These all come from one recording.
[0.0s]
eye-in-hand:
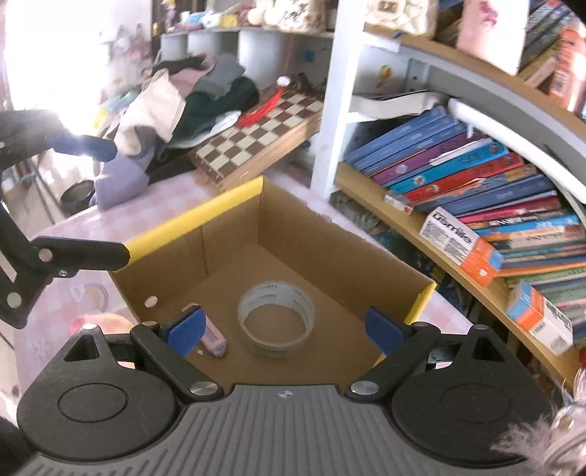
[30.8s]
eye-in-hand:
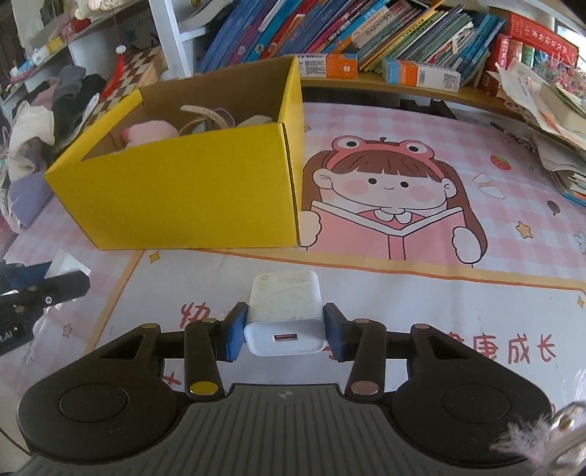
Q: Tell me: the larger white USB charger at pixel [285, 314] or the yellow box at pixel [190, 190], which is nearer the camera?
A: The larger white USB charger.
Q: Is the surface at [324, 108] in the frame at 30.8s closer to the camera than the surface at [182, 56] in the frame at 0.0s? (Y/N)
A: Y.
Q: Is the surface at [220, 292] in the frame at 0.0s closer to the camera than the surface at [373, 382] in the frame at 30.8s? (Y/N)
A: N.
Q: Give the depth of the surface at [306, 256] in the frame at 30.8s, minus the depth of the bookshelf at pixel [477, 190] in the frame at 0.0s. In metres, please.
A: -0.110 metres.
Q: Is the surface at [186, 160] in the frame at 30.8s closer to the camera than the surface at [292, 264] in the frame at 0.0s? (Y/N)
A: Y.
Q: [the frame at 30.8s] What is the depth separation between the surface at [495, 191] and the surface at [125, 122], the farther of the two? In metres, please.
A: 0.040 metres.
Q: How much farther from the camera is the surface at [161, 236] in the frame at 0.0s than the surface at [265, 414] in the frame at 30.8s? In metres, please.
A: 0.208 metres.
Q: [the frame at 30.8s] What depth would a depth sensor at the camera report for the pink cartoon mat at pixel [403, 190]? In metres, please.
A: 0.272 metres.
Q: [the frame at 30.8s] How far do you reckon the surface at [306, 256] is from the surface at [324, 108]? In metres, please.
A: 0.314 metres.
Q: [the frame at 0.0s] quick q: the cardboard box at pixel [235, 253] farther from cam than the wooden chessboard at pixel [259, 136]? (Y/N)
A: N.
